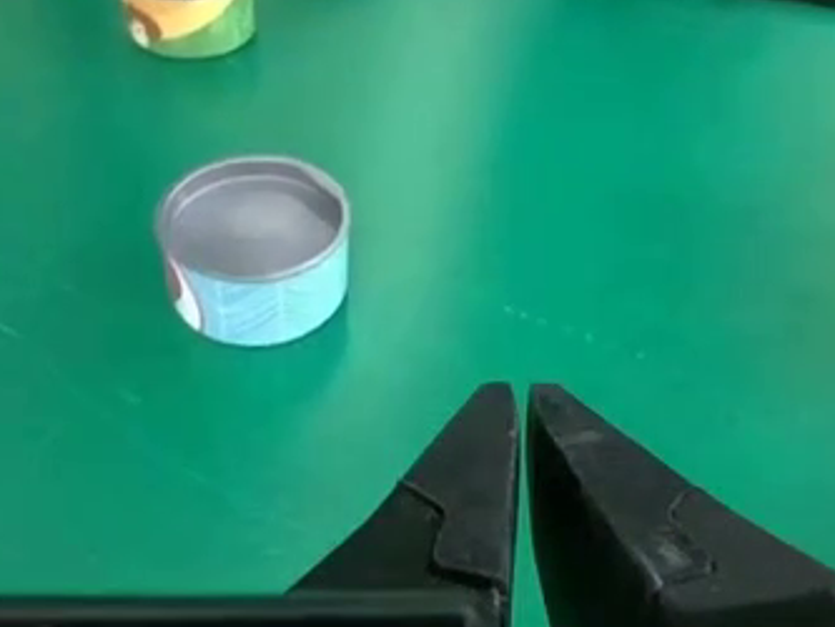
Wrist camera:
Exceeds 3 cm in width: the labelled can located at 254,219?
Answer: yep
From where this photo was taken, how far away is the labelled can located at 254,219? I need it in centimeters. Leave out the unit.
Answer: 28.0
